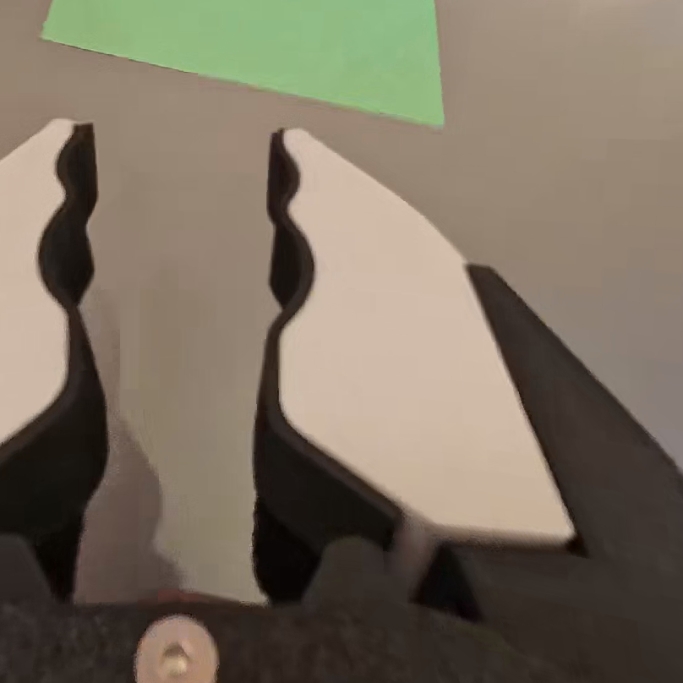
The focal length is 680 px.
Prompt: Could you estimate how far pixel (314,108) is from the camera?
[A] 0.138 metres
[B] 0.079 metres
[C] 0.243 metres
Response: [C] 0.243 metres

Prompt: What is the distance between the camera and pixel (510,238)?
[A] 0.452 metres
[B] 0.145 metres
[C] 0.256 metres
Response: [C] 0.256 metres

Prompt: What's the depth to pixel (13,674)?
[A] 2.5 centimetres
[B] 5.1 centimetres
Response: [B] 5.1 centimetres

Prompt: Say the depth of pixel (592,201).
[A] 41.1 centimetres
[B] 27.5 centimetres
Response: [B] 27.5 centimetres

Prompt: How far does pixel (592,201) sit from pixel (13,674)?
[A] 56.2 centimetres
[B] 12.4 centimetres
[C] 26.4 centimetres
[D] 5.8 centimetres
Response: [C] 26.4 centimetres

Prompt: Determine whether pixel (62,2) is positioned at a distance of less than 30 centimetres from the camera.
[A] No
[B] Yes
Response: [B] Yes

